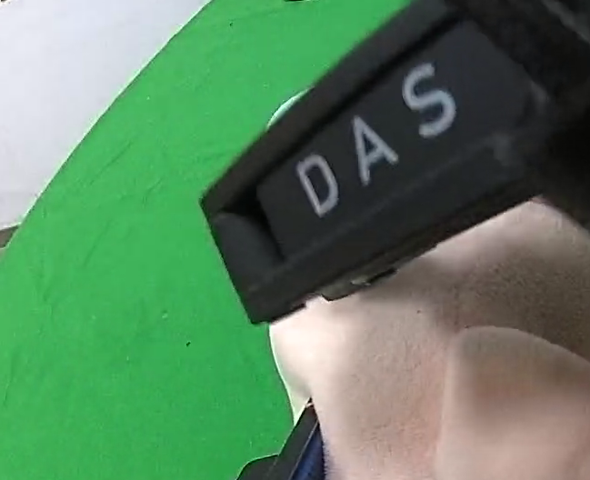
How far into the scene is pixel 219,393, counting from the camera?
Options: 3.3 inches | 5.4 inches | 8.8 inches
8.8 inches
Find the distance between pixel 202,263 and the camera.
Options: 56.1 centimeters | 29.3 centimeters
29.3 centimeters
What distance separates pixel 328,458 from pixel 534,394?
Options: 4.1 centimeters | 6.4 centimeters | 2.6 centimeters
4.1 centimeters
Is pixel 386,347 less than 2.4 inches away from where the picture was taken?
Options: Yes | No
No
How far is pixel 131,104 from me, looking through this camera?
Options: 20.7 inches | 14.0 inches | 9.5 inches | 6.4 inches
20.7 inches
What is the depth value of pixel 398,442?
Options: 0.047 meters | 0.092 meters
0.092 meters
